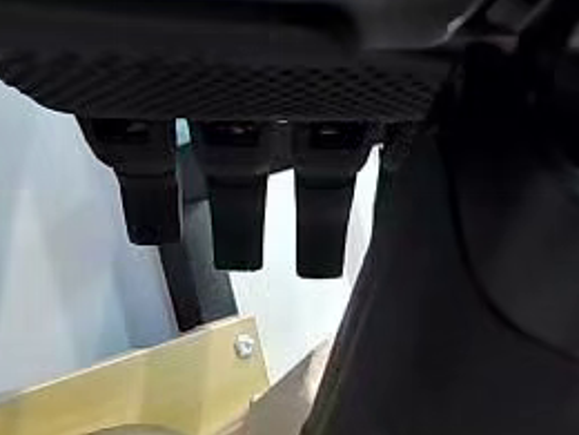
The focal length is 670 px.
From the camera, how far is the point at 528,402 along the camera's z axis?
0.212 feet

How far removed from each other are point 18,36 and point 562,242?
0.05 meters

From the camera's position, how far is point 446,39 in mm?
63

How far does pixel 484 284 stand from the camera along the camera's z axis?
6.3cm

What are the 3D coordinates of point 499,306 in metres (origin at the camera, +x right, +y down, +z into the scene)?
(0.020, 0.008, 0.062)

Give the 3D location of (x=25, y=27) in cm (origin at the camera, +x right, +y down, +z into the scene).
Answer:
(-2.4, -1.7, 6.4)

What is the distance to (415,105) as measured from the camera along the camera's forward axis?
80 mm

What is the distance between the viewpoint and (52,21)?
0.205ft

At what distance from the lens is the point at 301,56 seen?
0.07 meters

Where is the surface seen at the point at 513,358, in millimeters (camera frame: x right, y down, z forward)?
(21, 13, 63)

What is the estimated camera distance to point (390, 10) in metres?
0.06

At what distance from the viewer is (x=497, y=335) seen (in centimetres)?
6.3

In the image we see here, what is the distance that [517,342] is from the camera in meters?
0.06

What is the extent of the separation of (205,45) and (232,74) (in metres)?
0.01
